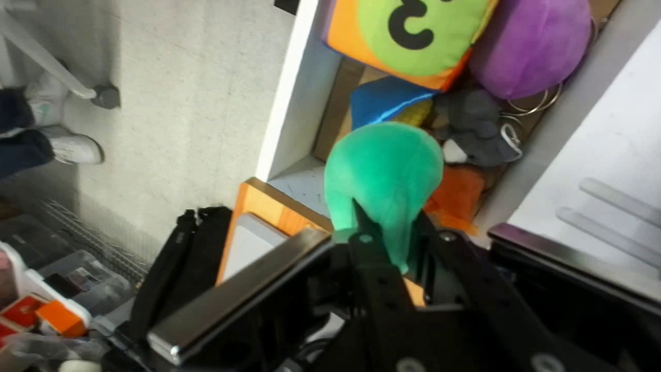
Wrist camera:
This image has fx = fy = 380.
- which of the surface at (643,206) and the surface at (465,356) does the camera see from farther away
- the surface at (643,206)
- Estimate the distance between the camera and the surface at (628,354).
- 9 cm
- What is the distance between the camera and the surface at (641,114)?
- 17 cm
